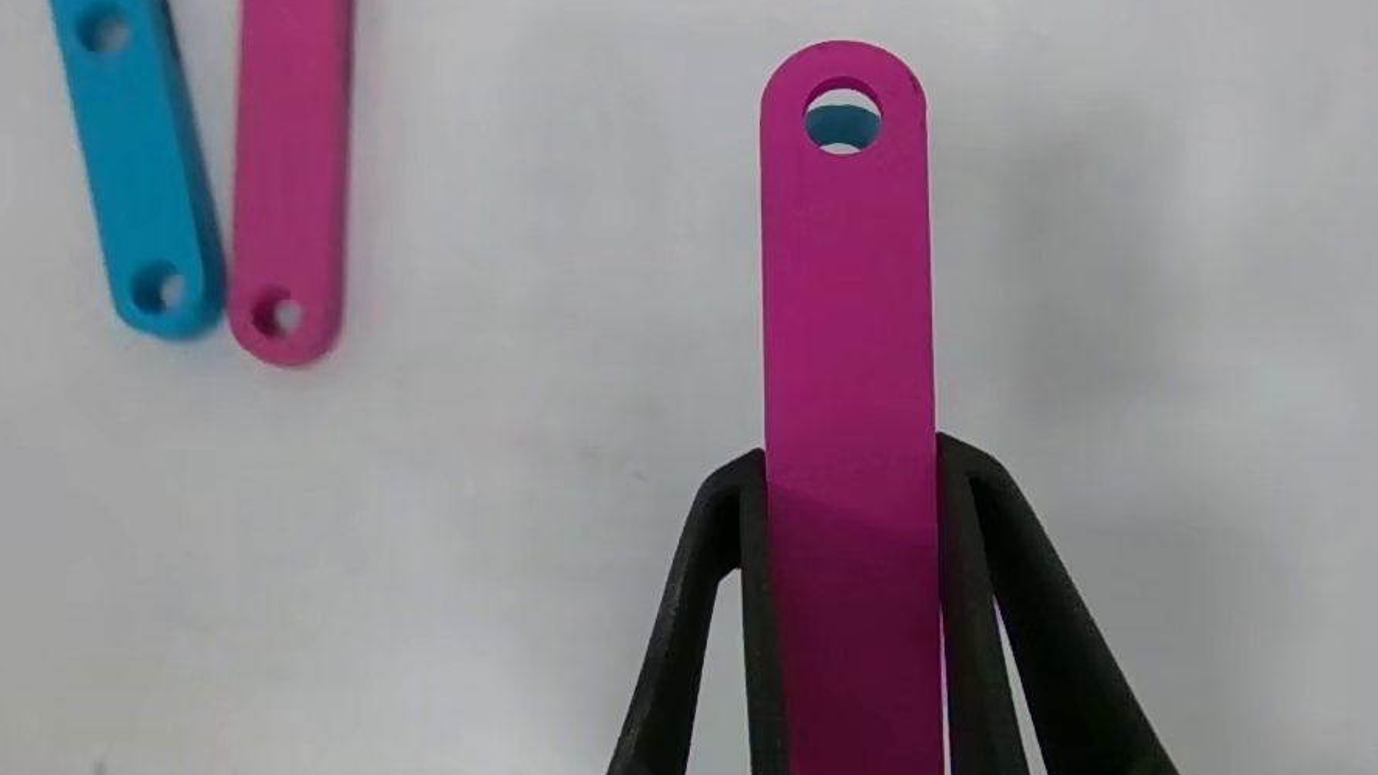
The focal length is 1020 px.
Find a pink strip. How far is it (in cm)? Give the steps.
Location: (850, 418)
Edge pixels: (767, 507), (938, 502)
Apparent size = sqrt((938 - 767)**2 + (507 - 502)**2) = 171 px
Physical size ~ 2.0 cm
Depth = focal length * physical size / apparent size = 1020 * 2.0 / 171 = 11.9 cm
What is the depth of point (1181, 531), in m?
0.171
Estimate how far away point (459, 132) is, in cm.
18.5
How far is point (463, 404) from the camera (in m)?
0.181
